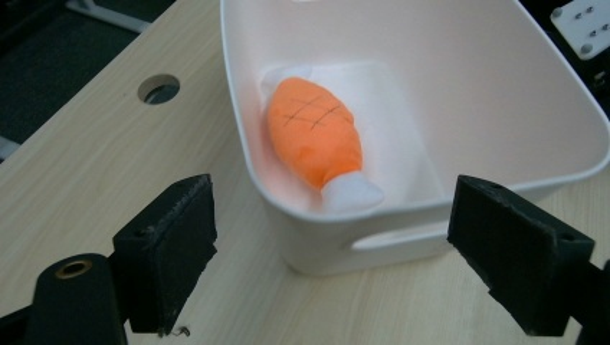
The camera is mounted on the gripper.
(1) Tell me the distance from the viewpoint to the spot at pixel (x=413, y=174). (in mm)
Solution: 304 millimetres.
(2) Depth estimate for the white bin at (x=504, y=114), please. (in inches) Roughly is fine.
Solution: 9 inches.
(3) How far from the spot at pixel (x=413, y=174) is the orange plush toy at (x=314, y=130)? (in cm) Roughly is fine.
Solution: 11 centimetres.
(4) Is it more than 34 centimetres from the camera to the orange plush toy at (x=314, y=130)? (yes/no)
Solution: No.
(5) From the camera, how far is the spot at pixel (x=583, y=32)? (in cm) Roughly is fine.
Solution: 24 centimetres.
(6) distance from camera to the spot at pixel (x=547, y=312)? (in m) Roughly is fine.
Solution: 0.07 metres.
